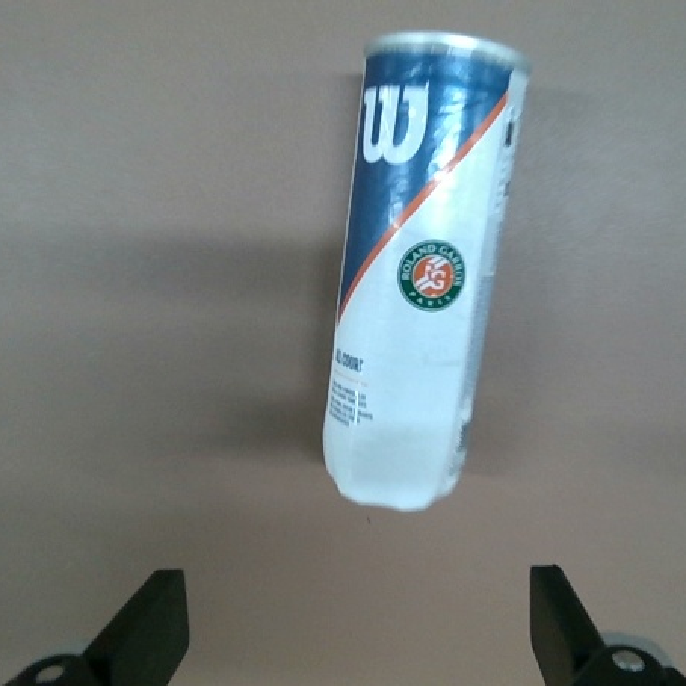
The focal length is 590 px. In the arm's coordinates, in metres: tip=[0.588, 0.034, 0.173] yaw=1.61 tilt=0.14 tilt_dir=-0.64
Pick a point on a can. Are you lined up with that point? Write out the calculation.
Can: pixel (417, 287)
Going straight down, the gripper lands at: (392, 439)
Error right in the image ≈ 0.013 m
Error up in the image ≈ 0.071 m
Image right, in the arm's axes = (cos(yaw), sin(yaw)) = (cos(1.61), sin(1.61)) = (-0.039, 0.999)
Image up, in the arm's axes = (-sin(yaw), cos(yaw)) = (-0.999, -0.039)
Move = error right * image right + error up * image up = 0.013 * (-0.039, 0.999) + 0.071 * (-0.999, -0.039) = (-0.071, 0.010) m
Target = tip + move = (0.588, 0.034) + (-0.071, 0.010) = (0.517, 0.044) m
Distance to move = sqrt((-0.071)^2 + 0.010^2) = 0.072 m
Lined up (within 0.02 m)? 0.072 >= 0.02, so no
